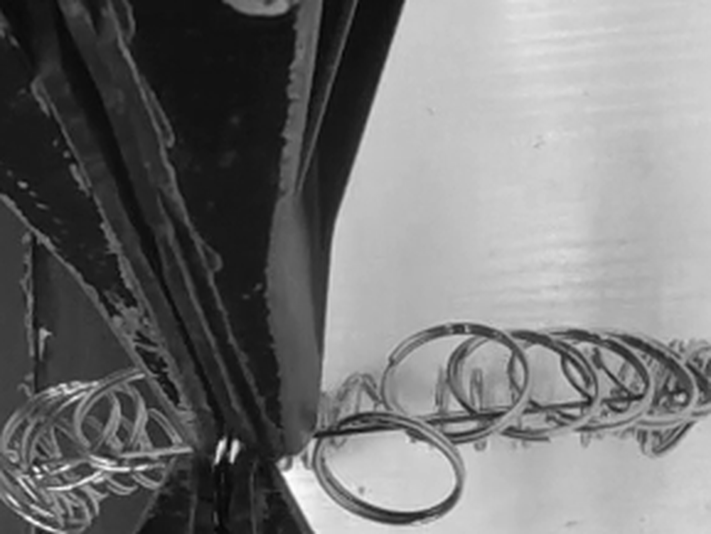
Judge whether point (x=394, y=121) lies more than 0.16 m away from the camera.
yes

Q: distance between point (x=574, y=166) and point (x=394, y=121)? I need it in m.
0.052 m

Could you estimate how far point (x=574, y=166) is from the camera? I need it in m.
0.307 m

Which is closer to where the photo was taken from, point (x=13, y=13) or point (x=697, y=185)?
point (x=13, y=13)

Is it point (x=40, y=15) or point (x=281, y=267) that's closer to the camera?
point (x=40, y=15)

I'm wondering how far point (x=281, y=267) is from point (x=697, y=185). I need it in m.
0.214 m

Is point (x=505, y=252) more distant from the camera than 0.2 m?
yes

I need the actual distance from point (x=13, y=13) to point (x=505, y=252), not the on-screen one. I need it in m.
0.234 m

